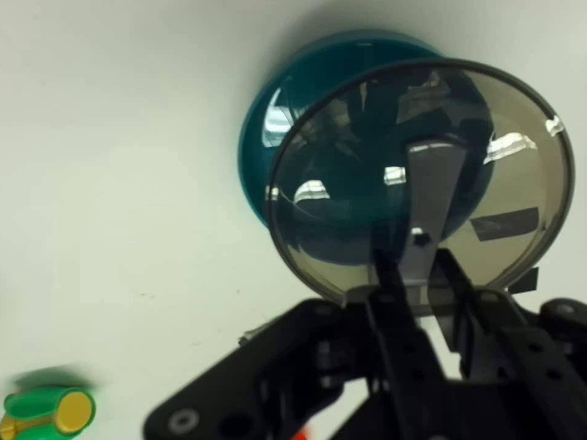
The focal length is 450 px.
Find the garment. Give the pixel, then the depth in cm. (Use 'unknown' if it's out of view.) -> unknown
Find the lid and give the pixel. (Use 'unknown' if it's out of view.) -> (324, 214)
